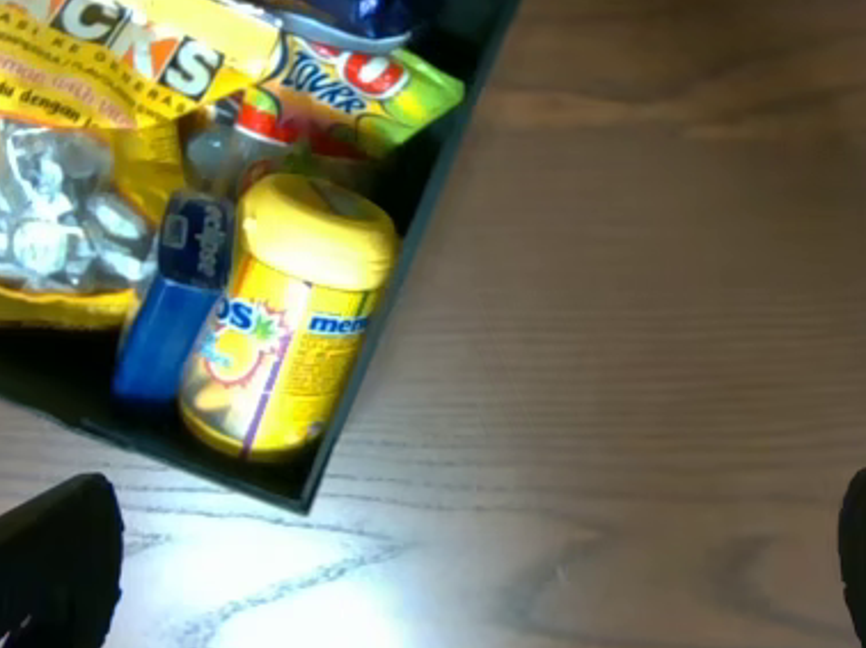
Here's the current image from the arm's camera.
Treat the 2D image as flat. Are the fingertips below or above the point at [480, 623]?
above
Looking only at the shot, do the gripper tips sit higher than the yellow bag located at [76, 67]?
no
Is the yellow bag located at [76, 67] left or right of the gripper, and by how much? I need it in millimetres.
left 129mm
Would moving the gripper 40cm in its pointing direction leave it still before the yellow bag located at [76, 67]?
no
